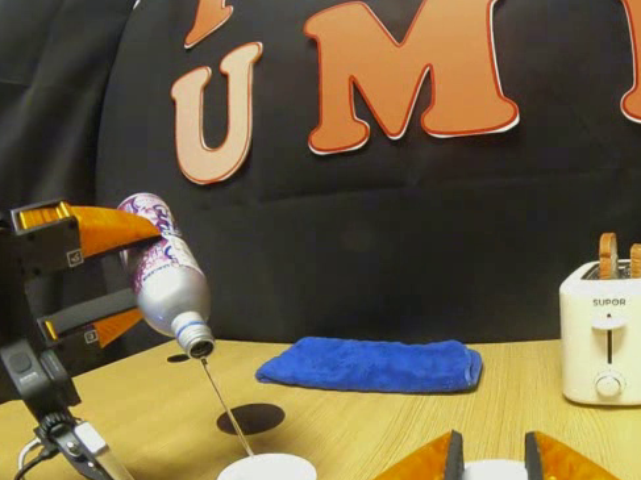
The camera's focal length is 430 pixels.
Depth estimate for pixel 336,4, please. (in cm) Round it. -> 71 centimeters, roughly.
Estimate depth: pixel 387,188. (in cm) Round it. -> I'd say 69 centimeters.
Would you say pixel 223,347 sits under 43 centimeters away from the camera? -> no
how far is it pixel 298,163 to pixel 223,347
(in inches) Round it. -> The distance is about 19 inches.
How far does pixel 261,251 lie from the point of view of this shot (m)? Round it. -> Around 0.86 meters.
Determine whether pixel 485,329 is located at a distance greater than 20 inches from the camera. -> yes
